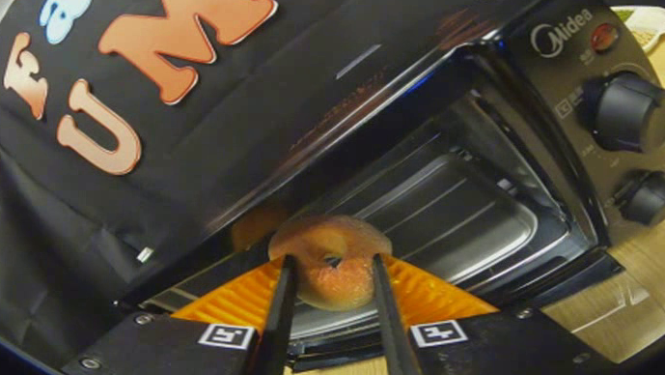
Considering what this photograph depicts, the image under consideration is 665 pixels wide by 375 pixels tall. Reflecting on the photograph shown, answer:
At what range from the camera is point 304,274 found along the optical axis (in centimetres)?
14.3

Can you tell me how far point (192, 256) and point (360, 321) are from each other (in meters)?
0.120

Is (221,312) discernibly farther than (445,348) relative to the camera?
Yes

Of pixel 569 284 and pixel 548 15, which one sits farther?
pixel 569 284

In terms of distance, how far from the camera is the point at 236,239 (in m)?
0.138

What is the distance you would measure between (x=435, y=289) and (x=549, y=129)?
0.080m

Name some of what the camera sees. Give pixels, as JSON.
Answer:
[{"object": "black toaster oven", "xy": [480, 107]}, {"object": "pale dish", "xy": [649, 25]}, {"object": "glazed doughnut", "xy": [330, 262]}, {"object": "glass door", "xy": [456, 224]}]

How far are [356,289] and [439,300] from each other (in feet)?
0.150

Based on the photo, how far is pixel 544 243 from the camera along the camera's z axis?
0.149 m

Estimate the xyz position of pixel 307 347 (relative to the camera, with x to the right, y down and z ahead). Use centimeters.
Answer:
(-2.1, 15.7, 22.9)

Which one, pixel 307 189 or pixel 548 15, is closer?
pixel 548 15

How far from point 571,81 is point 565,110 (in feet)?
0.041

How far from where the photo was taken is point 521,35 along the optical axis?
74 millimetres

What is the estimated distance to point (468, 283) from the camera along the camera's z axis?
6.72 inches

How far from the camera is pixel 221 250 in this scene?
0.142 m

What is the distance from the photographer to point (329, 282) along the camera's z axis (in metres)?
0.139

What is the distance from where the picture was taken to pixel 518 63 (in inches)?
3.10

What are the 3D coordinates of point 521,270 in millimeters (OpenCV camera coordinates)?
(113, 63, 157)
